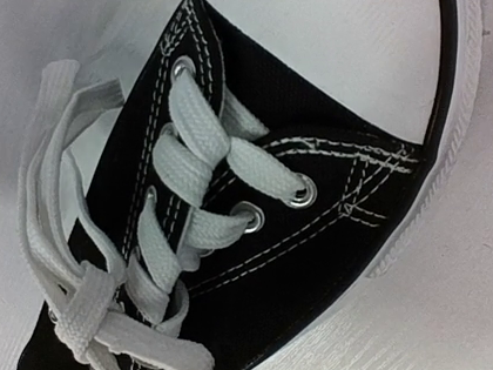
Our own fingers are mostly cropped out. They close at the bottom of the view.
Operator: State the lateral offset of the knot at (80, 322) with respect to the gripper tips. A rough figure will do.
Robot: Centering the tool tip on the knot at (80, 322) calls for a sideways translation of 3 cm left.
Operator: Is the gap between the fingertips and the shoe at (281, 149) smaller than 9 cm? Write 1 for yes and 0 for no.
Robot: 1
